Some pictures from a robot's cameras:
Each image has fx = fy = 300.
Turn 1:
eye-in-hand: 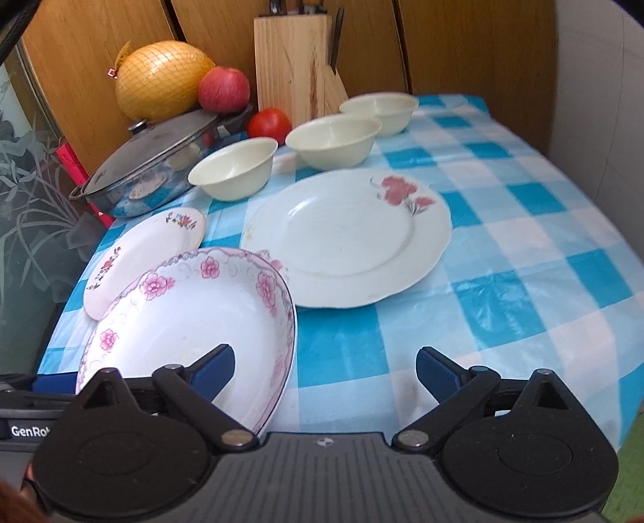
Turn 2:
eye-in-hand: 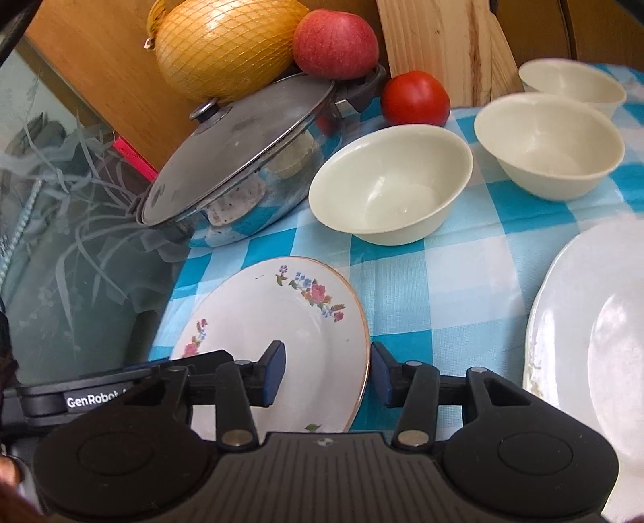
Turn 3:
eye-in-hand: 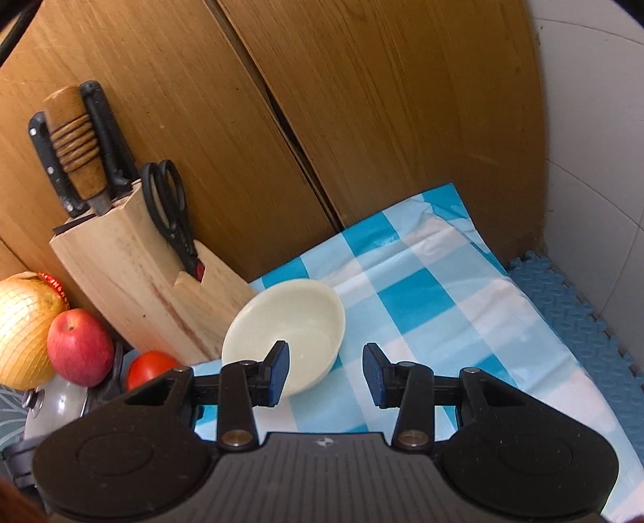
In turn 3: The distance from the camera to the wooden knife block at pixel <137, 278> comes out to 0.220 m.
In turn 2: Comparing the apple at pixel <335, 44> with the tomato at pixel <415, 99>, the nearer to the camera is the apple.
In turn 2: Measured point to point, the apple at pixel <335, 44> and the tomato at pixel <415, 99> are 0.087 m apart.
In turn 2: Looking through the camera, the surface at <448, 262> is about 0.177 m away.
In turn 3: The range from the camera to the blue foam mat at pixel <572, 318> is 0.419 m.
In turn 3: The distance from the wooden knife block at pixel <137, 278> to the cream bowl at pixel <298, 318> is 0.149 m.
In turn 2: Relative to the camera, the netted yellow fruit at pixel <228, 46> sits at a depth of 0.199 m.
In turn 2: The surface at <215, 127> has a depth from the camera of 0.252 m.
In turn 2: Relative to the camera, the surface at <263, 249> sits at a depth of 0.271 m.
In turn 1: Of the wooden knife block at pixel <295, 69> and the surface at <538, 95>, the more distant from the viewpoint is the surface at <538, 95>.
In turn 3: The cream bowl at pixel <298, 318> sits 0.269 m from the camera.
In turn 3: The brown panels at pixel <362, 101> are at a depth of 0.259 m.
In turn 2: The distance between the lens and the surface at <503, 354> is 0.131 m.
